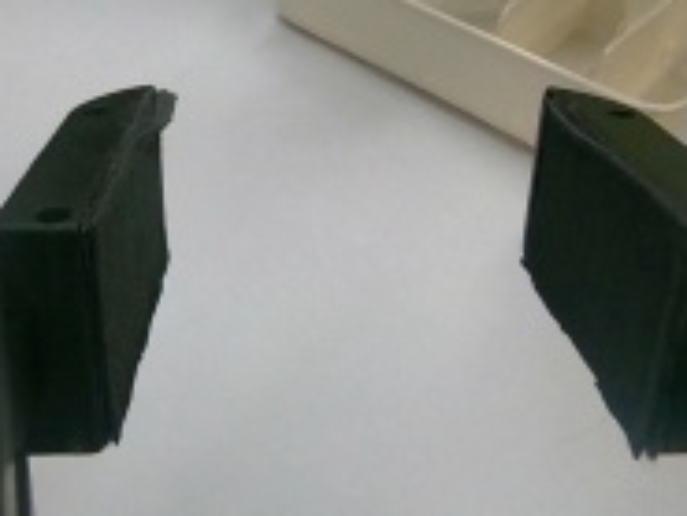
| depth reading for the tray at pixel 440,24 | 36.4cm. |
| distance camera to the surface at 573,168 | 10.0cm. |
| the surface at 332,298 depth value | 30.6cm. |
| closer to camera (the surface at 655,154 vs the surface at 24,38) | The surface at 655,154. |
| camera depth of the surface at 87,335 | 8.0cm. |
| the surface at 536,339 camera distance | 30.8cm. |
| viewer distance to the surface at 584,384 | 29.7cm. |
